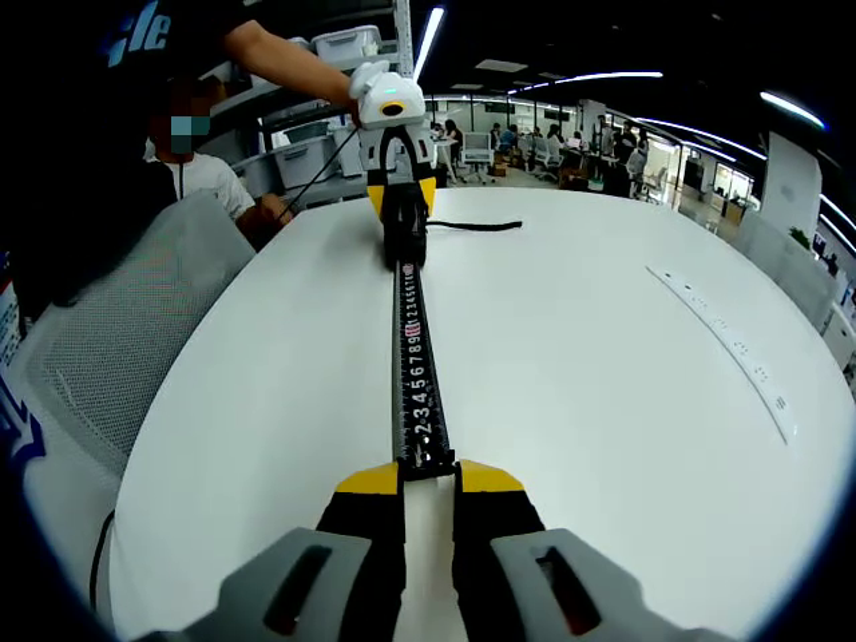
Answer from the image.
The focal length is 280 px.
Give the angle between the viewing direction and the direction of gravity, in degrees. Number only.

52

